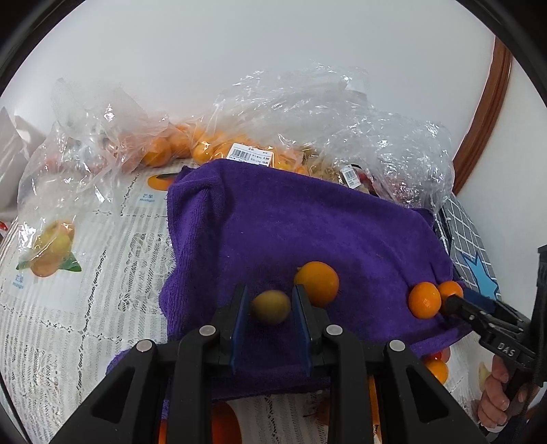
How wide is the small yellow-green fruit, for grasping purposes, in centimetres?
2.4

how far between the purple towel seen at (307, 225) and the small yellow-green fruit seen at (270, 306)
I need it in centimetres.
12.3

